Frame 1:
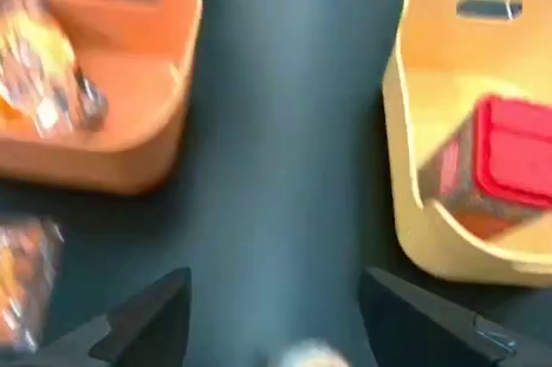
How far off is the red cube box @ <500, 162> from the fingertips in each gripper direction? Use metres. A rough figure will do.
0.12 m to the right; 0.01 m up; 0.10 m forward
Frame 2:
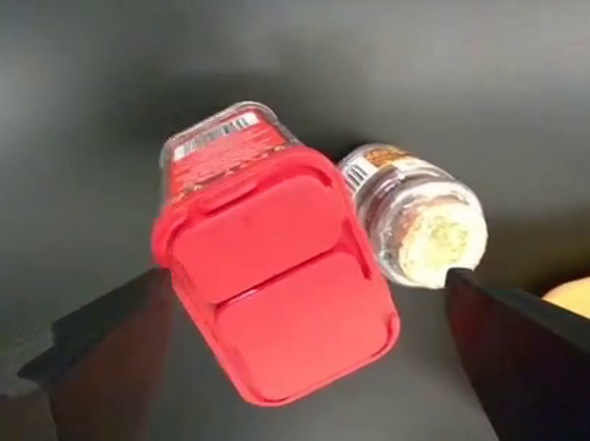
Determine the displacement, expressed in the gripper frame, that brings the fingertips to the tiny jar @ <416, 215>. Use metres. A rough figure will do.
0.04 m to the right; 0.00 m up; 0.04 m forward
